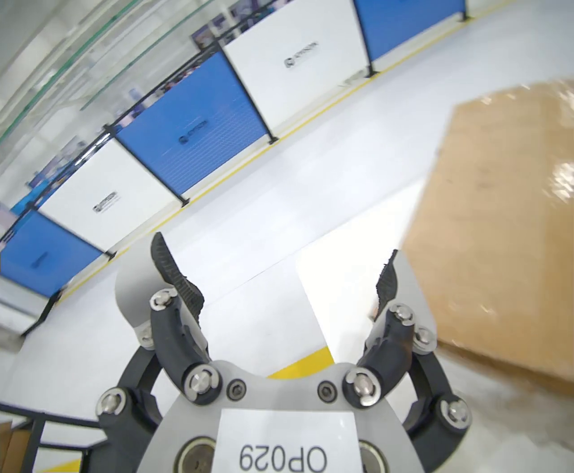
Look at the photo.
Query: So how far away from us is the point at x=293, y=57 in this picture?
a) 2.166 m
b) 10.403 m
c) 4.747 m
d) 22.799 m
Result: a
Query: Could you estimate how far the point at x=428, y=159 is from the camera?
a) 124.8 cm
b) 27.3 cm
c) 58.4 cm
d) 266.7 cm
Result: a
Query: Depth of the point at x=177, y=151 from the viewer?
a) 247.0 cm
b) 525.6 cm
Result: a
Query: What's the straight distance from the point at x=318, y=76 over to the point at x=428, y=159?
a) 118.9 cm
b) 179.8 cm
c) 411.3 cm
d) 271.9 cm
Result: b
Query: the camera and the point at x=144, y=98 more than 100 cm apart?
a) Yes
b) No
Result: a
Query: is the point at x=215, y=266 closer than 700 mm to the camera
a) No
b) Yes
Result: a
